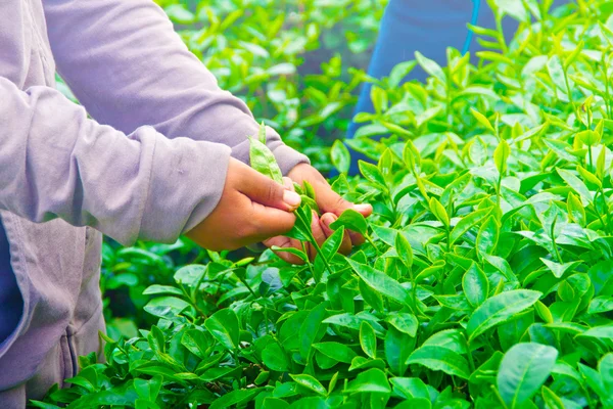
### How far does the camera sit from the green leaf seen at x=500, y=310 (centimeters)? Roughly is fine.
111 centimeters or so.

